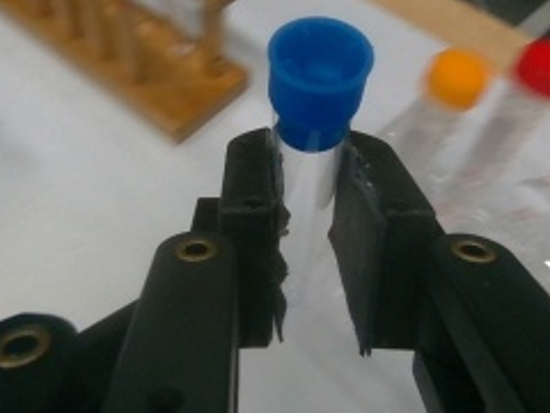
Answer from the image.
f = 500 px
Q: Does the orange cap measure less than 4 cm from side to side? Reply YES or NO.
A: YES.
